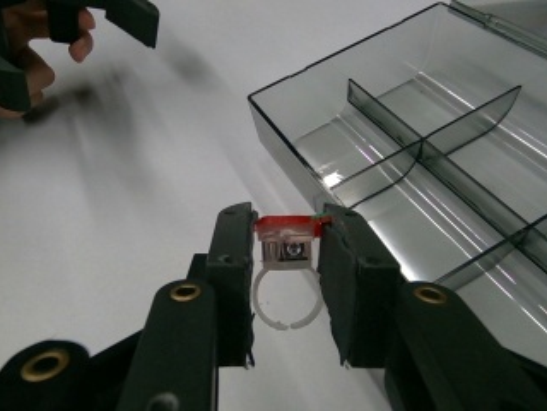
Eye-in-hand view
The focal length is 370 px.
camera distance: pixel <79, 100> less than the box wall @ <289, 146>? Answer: no
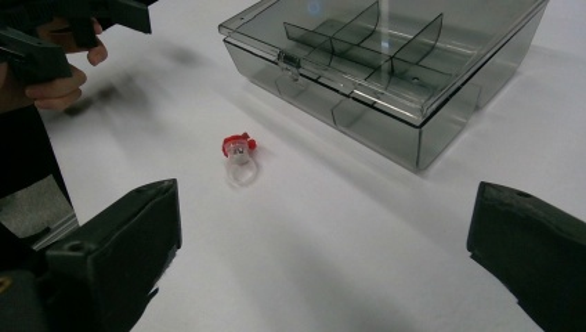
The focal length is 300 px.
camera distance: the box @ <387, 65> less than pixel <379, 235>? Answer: no
